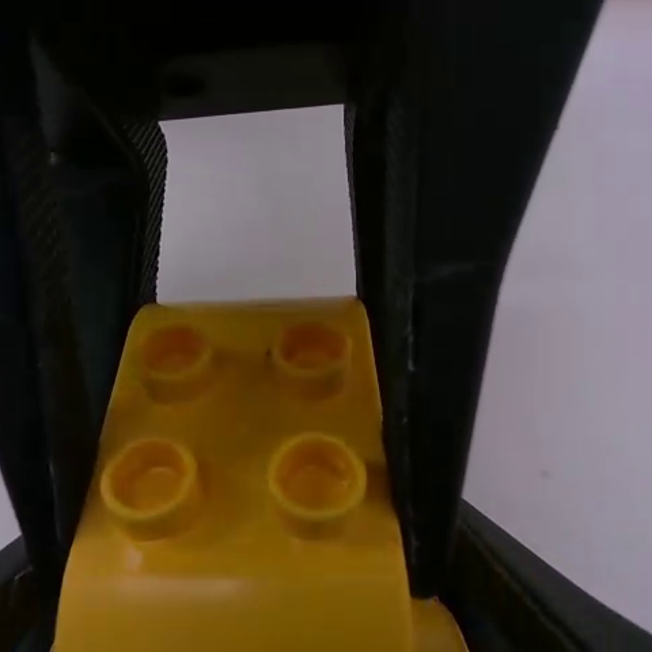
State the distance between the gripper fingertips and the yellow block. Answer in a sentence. Right now, the yellow block is 0.046 metres from the gripper tips.
